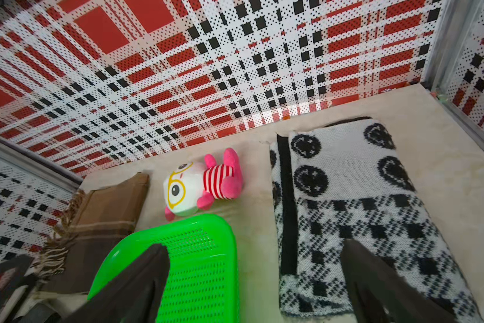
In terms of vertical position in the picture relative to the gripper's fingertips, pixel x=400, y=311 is further down.
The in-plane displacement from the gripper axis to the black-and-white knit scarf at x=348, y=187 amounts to 177 millimetres to the right and 130 millimetres down.
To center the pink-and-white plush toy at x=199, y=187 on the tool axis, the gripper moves 118 millimetres to the left and 181 millimetres down.
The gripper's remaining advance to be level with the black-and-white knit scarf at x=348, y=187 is 227 millimetres.
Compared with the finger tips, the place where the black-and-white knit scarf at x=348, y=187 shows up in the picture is higher.
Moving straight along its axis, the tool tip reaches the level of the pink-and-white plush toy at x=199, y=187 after 292 millimetres.
